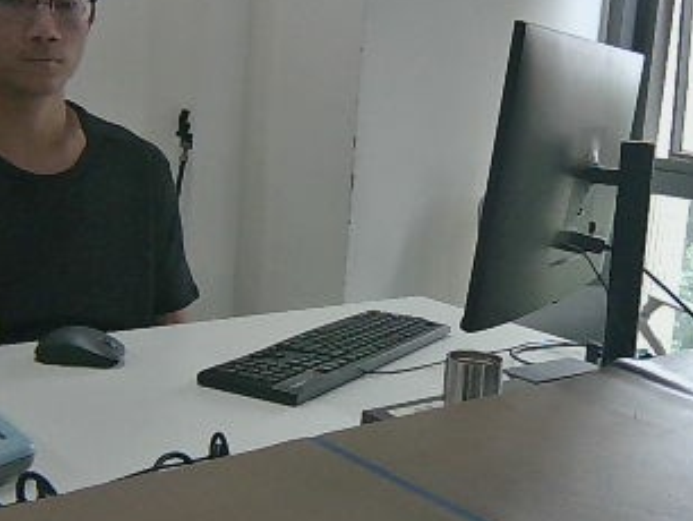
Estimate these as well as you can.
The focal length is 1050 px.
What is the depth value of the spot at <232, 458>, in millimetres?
It's 789 mm away.
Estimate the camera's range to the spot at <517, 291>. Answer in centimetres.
116.5 cm.
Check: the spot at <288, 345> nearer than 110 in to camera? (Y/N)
Y
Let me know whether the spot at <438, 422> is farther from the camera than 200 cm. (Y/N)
N
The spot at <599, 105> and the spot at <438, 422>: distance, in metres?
roughly 0.549 m
